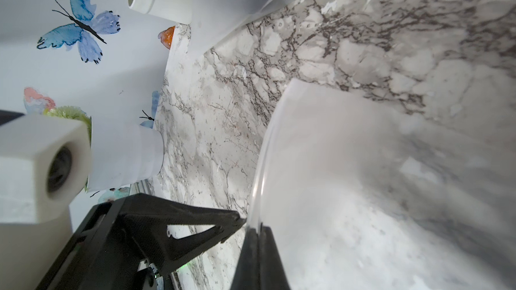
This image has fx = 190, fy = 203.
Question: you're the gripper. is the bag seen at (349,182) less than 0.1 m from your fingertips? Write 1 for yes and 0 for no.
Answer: 1

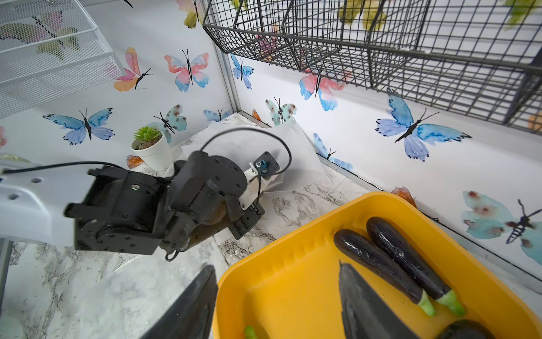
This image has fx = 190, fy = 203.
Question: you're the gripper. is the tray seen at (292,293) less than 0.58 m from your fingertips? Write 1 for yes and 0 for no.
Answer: 1

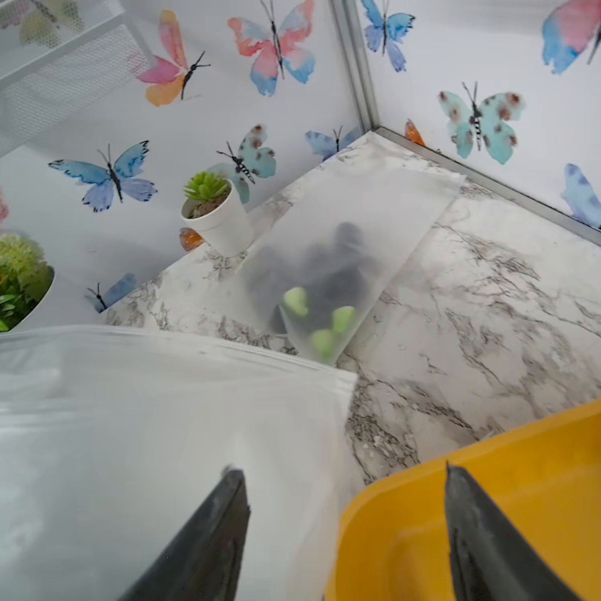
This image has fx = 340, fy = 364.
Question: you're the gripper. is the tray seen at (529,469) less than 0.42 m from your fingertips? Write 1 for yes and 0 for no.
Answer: 1

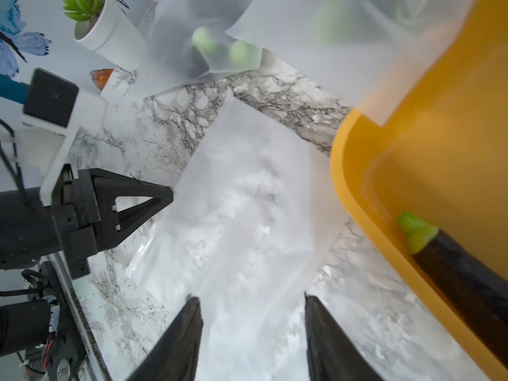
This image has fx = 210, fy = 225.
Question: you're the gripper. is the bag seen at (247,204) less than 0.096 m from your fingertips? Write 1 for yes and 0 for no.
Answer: 0

